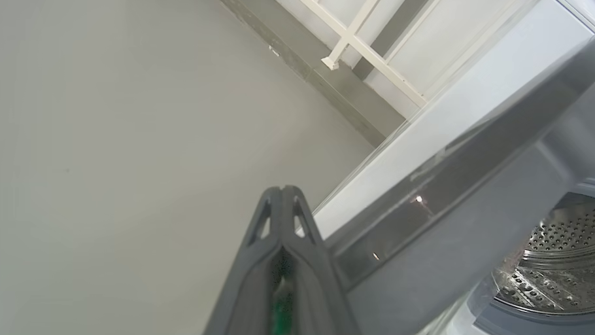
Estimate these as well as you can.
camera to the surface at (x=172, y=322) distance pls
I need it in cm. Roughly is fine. About 66 centimeters from the camera.
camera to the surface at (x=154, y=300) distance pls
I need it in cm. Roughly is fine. About 67 centimeters from the camera.
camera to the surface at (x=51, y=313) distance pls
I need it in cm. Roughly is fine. About 55 centimeters from the camera.
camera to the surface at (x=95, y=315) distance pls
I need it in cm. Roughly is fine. About 59 centimeters from the camera.
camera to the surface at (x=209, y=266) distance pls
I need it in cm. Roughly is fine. About 79 centimeters from the camera.
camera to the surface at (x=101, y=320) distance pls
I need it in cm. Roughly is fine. About 59 centimeters from the camera.
